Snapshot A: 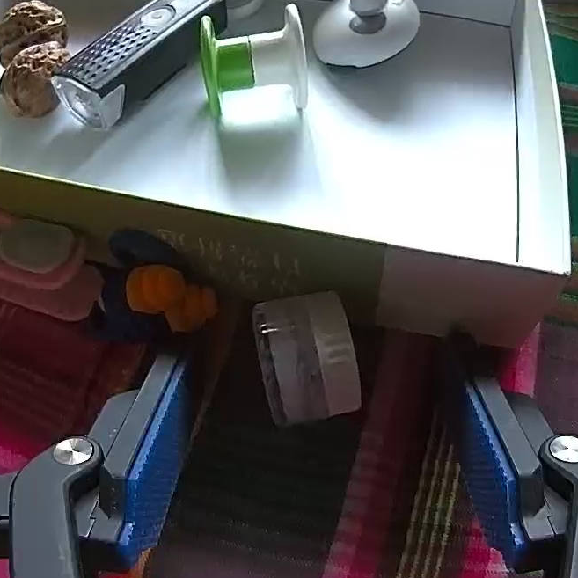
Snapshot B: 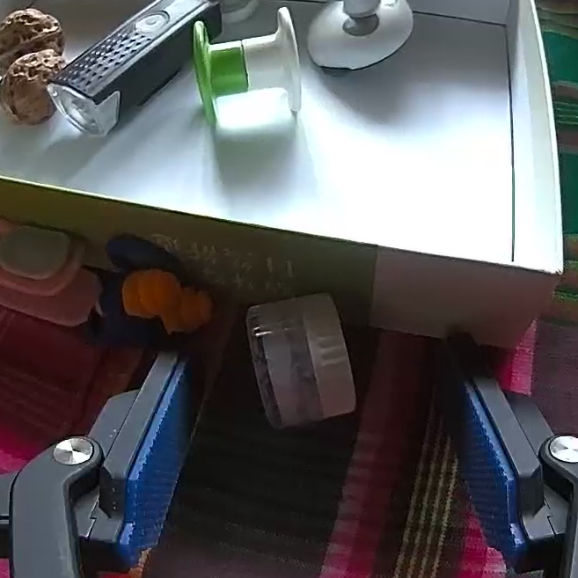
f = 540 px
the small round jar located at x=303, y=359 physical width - 18 mm
